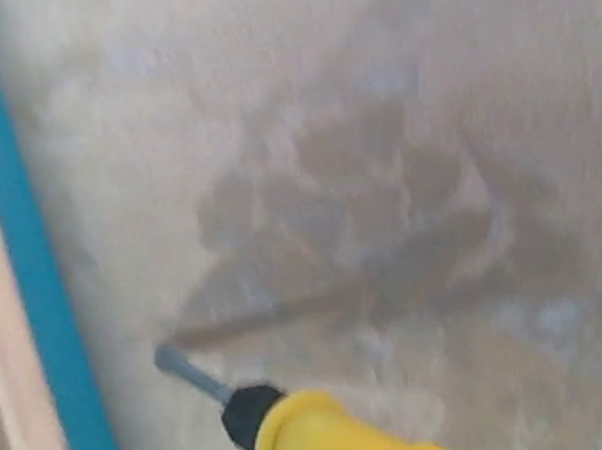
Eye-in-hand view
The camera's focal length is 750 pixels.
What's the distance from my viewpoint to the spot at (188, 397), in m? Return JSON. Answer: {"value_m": 0.188}
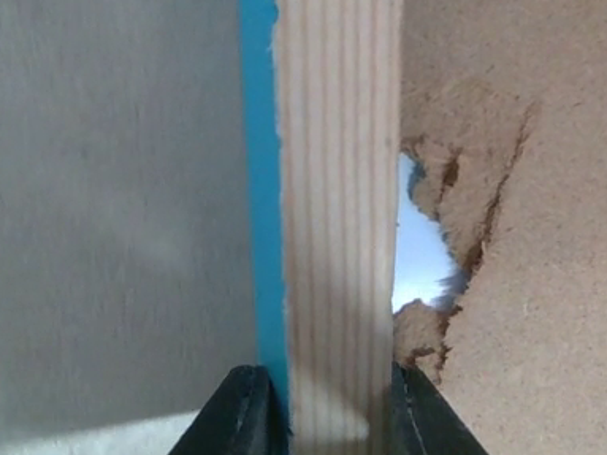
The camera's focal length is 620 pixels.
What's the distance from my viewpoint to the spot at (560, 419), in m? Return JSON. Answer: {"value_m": 0.110}
